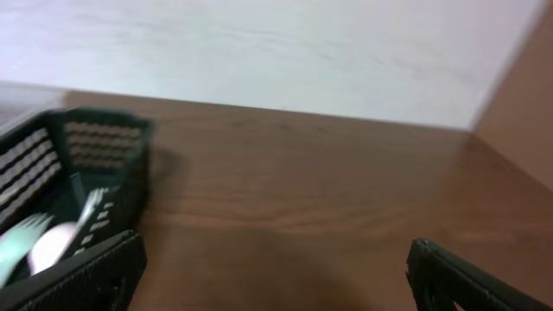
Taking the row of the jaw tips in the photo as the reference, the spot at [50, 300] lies below it.
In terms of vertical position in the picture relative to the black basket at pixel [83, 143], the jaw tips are further down.
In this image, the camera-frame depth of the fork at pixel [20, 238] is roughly 251 mm.
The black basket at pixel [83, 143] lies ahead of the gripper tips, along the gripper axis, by 235 mm.
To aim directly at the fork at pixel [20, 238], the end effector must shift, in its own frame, down.
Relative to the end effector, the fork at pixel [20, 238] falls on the left.
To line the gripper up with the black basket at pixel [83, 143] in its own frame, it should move 230 mm to the left and 56 mm down.
